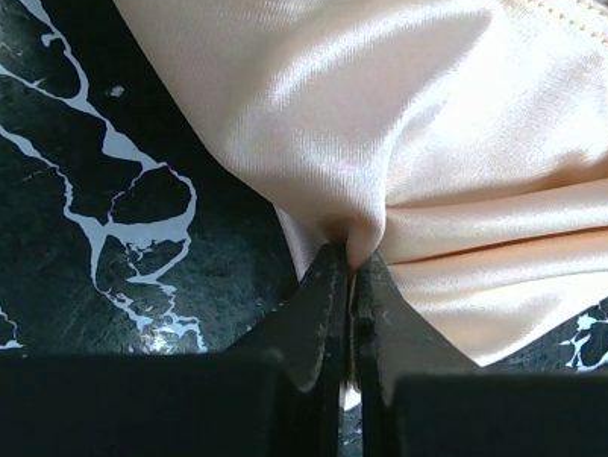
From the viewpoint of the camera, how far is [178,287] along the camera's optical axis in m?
0.145

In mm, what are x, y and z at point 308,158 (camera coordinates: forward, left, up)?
(123, -1, 15)

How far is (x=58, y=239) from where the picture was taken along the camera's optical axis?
0.424 feet

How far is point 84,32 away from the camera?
0.108 m

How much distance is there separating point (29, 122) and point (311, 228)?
6.1 cm

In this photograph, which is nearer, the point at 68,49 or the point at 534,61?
the point at 68,49

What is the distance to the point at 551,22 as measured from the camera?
0.423 ft

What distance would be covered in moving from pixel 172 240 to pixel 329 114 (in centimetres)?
4.7

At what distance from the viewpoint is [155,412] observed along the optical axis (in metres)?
0.035

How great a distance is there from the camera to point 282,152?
0.122m

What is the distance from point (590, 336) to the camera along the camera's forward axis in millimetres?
214

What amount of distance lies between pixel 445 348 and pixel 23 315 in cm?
9.7

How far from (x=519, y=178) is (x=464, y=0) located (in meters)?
0.049

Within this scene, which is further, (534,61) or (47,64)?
(534,61)

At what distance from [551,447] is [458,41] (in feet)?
0.336

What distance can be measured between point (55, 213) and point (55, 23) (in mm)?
39

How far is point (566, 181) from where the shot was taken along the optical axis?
5.88 inches

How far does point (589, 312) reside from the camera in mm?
205

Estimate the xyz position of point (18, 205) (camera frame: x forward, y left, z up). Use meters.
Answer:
(0.123, 0.056, 0.005)

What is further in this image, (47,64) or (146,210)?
(146,210)

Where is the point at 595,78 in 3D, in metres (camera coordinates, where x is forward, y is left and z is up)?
(0.138, -0.072, 0.037)
